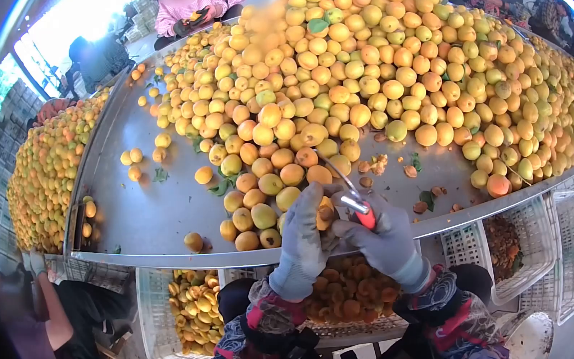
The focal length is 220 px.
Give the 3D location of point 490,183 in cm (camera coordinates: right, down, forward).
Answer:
(40.4, 0.6, 30.2)

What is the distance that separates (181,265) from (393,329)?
1.605ft

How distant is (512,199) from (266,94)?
0.57m

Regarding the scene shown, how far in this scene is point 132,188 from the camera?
0.56m

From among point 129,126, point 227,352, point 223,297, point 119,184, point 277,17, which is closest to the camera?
point 227,352

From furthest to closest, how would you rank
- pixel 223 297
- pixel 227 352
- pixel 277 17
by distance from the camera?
1. pixel 277 17
2. pixel 223 297
3. pixel 227 352

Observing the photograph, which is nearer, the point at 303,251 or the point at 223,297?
the point at 303,251

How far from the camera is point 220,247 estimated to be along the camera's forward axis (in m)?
0.43

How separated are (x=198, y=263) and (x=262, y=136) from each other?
268mm

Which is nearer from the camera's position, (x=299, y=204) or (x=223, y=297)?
(x=299, y=204)

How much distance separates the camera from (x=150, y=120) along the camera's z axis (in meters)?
0.69

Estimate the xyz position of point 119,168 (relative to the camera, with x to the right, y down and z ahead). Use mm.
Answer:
(-608, -41, 628)

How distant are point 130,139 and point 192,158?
0.40m

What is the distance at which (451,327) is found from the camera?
178mm

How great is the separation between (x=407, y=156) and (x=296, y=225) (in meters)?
0.31

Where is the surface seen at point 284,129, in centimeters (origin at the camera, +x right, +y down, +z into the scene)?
(-0.6, -9.7, 42.6)

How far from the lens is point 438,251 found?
647 millimetres

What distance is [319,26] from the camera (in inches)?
16.65

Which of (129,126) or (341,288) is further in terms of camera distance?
(129,126)

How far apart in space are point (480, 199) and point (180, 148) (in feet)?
2.48

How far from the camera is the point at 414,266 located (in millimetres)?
214

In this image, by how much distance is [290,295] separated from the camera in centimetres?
25.3

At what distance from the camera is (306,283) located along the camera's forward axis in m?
0.26
